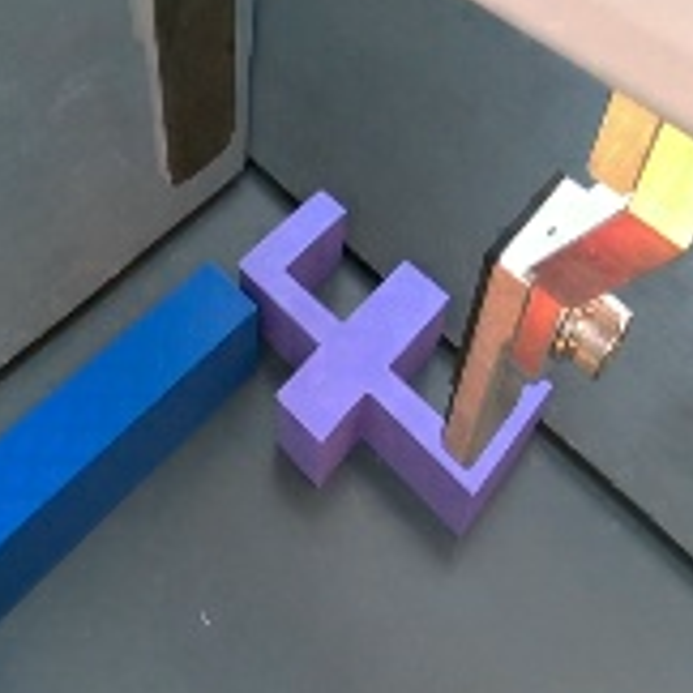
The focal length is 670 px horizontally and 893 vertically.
Please estimate how far the spot at pixel x=79, y=96 lies from the purple block at x=374, y=374. I need it in centimetres. No need to be exact.
Approx. 20 cm.
Given the spot at pixel x=331, y=91 and the spot at pixel x=113, y=660, return the one farther from the camera.
The spot at pixel x=331, y=91.
Give me the depth of the spot at pixel x=263, y=198. I need it in centimetres. No need to be exact.
Approx. 44 cm.
What is the distance between the camera and the purple block at x=374, y=374, in centimetres? No need to be exact.
Approx. 33 cm.
Distance from camera to the spot at pixel x=79, y=96 minus distance to the spot at pixel x=233, y=686: what is it, in centimetres? No need to be exact.
Approx. 9 cm.
Determine whether the spot at pixel x=254, y=361 is located at a distance greater than 25 cm from the camera. Return a boolean.
True
is the camera less than 60 cm away from the spot at pixel x=468, y=91
Return a boolean.
True
